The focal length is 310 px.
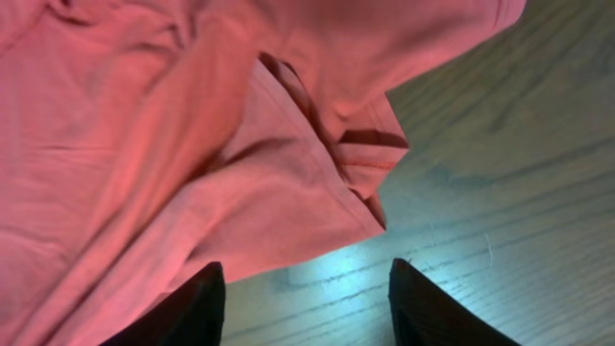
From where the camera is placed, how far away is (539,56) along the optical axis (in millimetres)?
217

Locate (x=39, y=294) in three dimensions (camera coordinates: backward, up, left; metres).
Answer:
(-0.341, -0.136, 0.292)

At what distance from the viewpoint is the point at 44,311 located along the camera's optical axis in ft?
1.102

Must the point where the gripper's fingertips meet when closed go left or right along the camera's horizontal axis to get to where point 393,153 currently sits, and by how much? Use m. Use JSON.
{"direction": "right", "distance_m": 0.072}

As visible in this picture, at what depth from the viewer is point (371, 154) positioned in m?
0.254

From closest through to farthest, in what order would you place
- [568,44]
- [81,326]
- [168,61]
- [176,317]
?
[176,317]
[568,44]
[168,61]
[81,326]

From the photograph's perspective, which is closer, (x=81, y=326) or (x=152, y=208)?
(x=152, y=208)

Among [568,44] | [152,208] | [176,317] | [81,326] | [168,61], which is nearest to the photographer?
[176,317]

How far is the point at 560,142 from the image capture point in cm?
22.5

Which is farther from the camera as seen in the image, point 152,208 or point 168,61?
point 152,208

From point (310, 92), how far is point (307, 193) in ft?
0.269

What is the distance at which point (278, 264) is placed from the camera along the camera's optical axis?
11.40 inches

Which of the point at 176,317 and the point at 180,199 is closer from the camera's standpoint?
the point at 176,317

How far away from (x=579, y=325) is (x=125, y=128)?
418mm

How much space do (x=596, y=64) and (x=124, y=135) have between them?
1.228ft

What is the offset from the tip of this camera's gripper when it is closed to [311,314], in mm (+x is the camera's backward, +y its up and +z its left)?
(-200, -101, -7)

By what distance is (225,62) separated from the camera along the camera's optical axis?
0.254 meters

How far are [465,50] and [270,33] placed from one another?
146 millimetres

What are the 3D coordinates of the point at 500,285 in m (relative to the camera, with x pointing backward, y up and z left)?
(-0.254, -0.094, -0.161)

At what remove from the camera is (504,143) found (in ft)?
0.763

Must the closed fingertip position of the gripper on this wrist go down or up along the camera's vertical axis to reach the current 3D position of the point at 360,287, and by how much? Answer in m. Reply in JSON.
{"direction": "down", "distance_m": 0.070}

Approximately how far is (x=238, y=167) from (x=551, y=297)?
274mm

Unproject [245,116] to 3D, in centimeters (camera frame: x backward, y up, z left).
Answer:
(-26.1, 4.6, 5.0)

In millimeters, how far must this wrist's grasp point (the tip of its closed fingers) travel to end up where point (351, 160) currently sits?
170

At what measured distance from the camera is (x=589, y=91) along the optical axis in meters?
0.215

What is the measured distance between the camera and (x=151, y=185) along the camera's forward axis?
0.287 metres

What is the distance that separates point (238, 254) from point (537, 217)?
0.248 m
